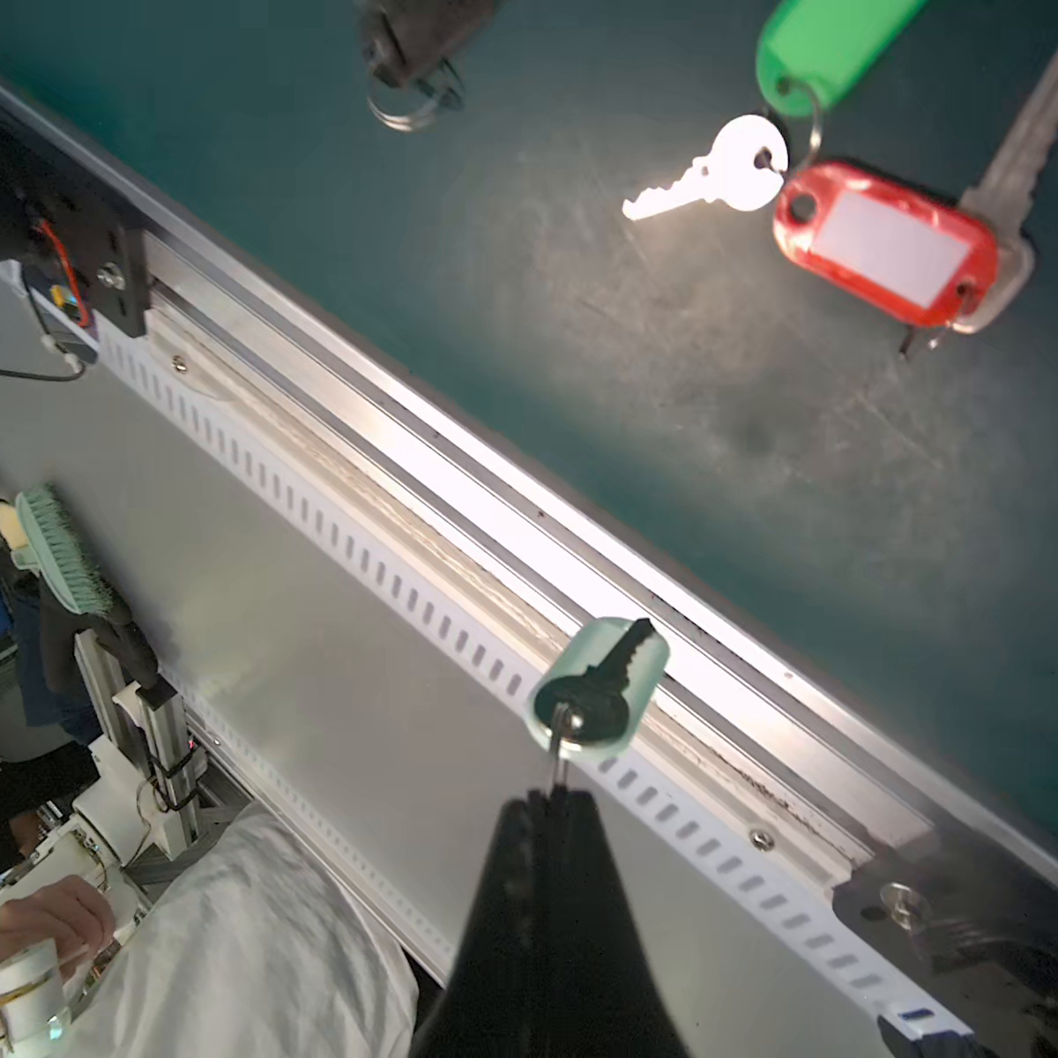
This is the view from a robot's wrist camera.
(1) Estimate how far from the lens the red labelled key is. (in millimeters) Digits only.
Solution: 135
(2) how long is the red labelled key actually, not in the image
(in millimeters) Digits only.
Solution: 50
